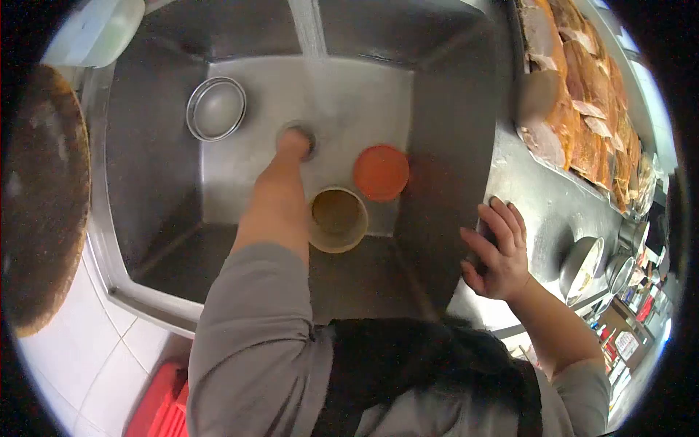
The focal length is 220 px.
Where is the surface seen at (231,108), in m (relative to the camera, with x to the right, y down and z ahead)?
(-0.271, -0.282, 0.446)

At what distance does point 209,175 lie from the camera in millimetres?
547

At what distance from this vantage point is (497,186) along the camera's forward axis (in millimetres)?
246

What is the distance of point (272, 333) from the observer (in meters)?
0.15

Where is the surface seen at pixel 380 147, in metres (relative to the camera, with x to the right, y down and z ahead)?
(0.096, -0.189, 0.528)

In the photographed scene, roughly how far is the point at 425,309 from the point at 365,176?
344mm

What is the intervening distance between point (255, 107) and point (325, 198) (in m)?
0.32

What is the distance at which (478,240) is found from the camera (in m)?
0.25

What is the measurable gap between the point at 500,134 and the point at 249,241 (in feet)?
1.13

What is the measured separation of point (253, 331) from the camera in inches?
5.88

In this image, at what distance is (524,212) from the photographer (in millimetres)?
261

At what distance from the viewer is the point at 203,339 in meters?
0.14

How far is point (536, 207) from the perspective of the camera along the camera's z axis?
0.26 m

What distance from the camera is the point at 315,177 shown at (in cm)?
56.7

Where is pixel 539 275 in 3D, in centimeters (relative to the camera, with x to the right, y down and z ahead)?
(39.2, 10.3, 30.6)
